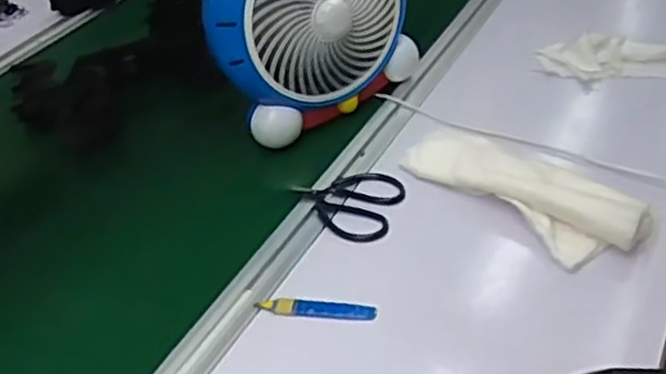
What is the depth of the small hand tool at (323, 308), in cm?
59.2
